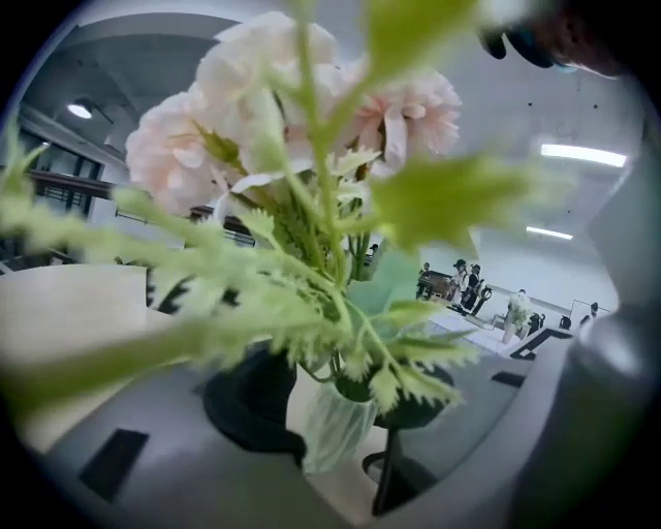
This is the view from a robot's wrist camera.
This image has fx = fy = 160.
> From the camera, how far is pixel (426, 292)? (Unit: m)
2.07 m
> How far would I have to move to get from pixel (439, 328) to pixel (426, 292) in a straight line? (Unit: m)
1.62 m
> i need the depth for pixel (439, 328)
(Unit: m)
0.68 m
